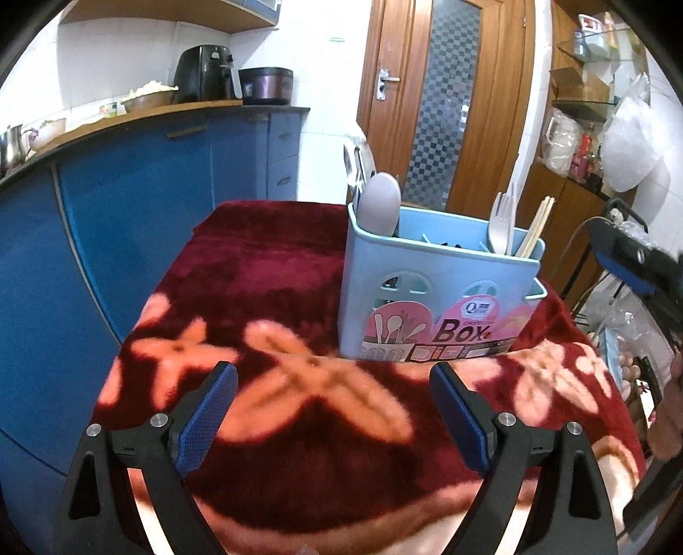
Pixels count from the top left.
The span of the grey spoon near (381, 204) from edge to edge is 2.3 centimeters.
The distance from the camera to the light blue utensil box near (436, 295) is 17.1 centimeters.
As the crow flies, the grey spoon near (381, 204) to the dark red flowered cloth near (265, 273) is 18.3 centimeters.
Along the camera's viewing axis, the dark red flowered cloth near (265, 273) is 28.6 centimeters out.
